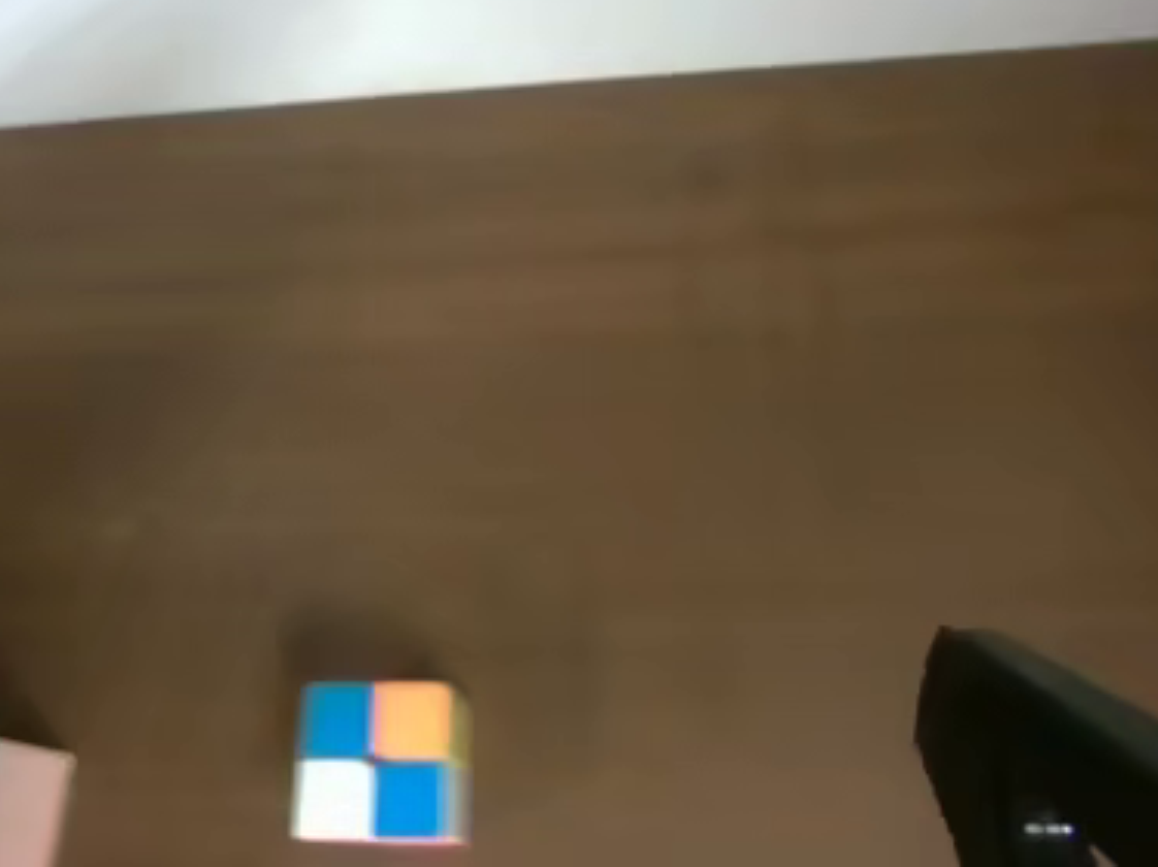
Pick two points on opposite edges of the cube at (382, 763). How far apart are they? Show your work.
Physical span ≈ 5.6 cm
Opposite edges: (298, 763), (465, 763)
Apparent span = 465 − 298 = 167 px
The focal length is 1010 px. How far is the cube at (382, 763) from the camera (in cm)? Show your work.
Distance = focal length × physical span / apparent span = 1010 × 5.6 / 167 = 33.9 cm
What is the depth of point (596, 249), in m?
0.481
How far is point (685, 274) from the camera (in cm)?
46.8
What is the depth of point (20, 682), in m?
0.415
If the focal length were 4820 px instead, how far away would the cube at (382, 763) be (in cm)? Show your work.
Distance = focal length × physical span / apparent span = 4820 × 5.6 / 167 = 161.6 cm
